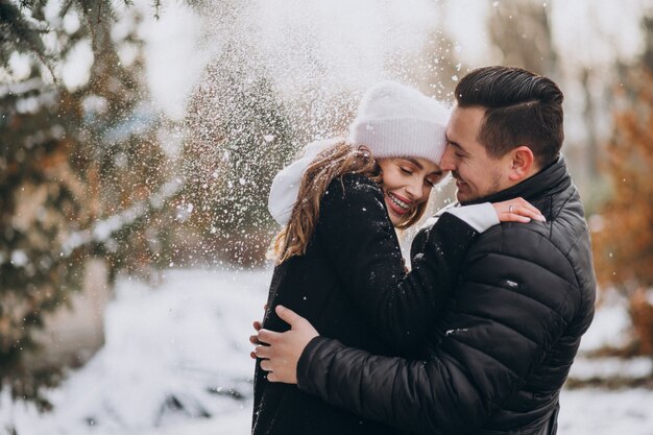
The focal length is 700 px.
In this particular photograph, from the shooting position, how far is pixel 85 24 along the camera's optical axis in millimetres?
3465

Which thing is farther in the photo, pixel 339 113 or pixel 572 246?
pixel 339 113

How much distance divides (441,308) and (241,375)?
4.69m

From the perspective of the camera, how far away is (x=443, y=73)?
538cm

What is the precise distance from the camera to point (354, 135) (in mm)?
2100

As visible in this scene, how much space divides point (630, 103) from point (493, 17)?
8.40ft

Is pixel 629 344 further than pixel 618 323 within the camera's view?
No

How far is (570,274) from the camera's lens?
1.64 m

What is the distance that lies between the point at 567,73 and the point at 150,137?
10.5 metres

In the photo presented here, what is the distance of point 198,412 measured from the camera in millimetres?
5762

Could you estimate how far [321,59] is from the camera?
3934 mm

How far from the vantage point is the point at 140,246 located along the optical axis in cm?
561

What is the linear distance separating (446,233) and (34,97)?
4.44 metres

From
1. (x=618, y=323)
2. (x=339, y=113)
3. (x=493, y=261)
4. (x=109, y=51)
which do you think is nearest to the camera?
(x=493, y=261)

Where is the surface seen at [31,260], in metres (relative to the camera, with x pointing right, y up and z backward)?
(-2.27, -0.33, -5.40)

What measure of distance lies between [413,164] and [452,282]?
1.45 feet

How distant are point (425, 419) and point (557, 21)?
388 inches

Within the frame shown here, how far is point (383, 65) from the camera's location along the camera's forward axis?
12.5ft

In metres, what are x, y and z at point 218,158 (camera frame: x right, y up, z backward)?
(-0.75, 0.41, -4.88)

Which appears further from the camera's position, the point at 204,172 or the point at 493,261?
the point at 204,172

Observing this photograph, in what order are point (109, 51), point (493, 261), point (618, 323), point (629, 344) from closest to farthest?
point (493, 261) → point (109, 51) → point (629, 344) → point (618, 323)

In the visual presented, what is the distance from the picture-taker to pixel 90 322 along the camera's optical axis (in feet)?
21.3

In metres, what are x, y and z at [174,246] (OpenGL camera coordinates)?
(-1.27, -0.24, -5.84)
